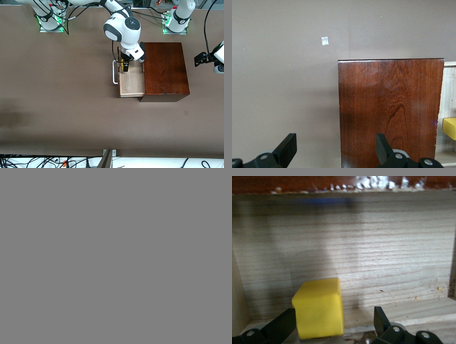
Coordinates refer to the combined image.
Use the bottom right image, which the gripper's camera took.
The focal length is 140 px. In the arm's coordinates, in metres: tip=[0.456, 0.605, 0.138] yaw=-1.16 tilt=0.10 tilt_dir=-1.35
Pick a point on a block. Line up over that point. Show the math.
Block: pixel (320, 307)
Where the gripper would land: (335, 309)
Error right in the image ≈ -0.016 m
Error up in the image ≈ 0.015 m
Image right, in the arm's axes = (cos(yaw), sin(yaw)) = (cos(-1.16), sin(-1.16)) = (0.399, -0.917)
Image up, in the arm's axes = (-sin(yaw), cos(yaw)) = (0.917, 0.399)
Move = error right × image right + error up × image up = -0.016 × (0.399, -0.917) + 0.015 × (0.917, 0.399) = (0.007, 0.021) m
Target = tip + move = (0.456, 0.605) + (0.007, 0.021) = (0.463, 0.626) m
Length of the move = √(0.007² + 0.021²) = 0.022 m
Lined up to begin with (within 0.02 m)? 0.022 ≥ 0.02, so no
